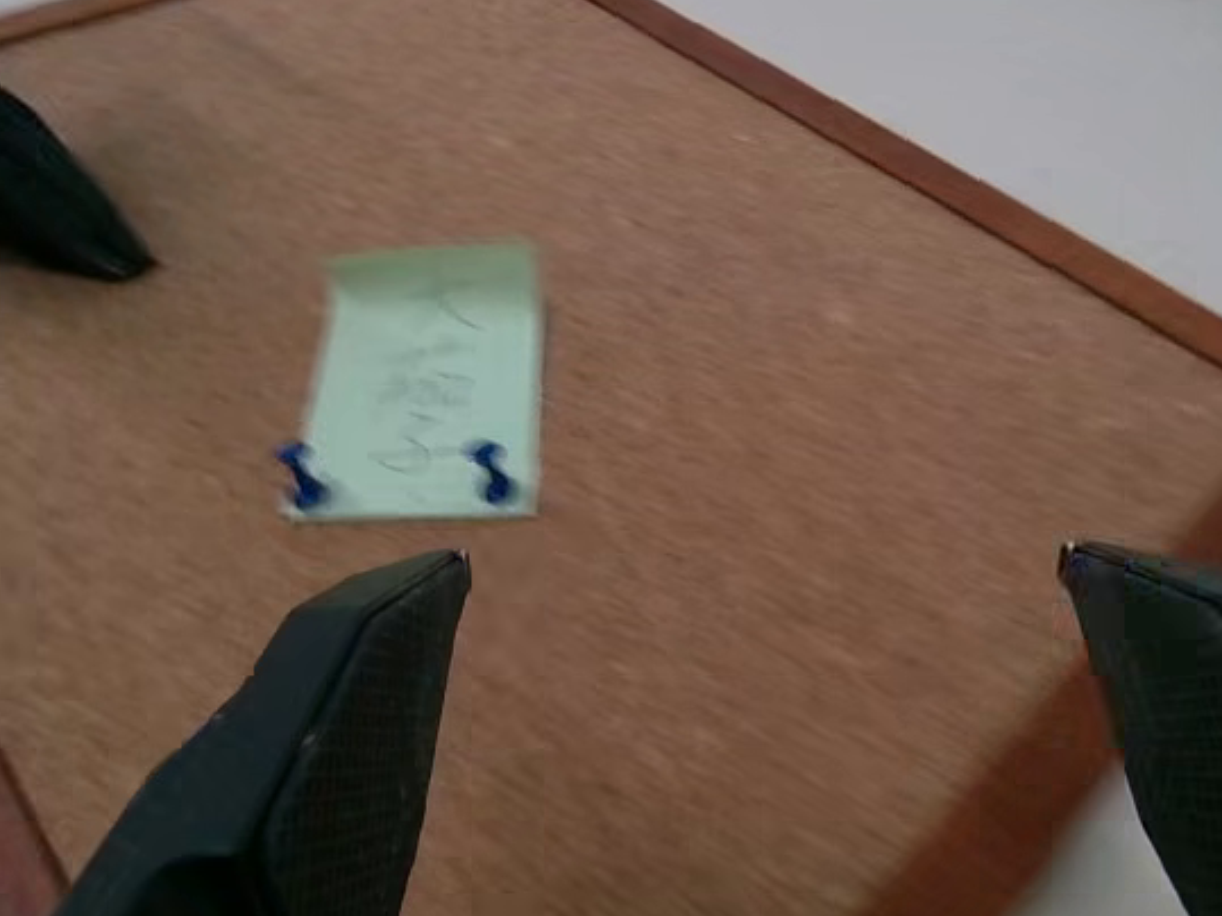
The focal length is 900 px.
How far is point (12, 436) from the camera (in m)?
0.188
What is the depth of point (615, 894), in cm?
13.9
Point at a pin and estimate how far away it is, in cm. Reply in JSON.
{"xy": [314, 493], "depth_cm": 17.8}
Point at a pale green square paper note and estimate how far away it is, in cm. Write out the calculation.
Location: (429, 363)
Opposite edges: (316, 382), (538, 382)
Span in the image = 538 - 316 = 222 px
Real span ~ 5.0 cm
Depth = focal length * real span / span in the image = 900 * 5.0 / 222 = 20.3 cm
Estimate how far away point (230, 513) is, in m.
0.179
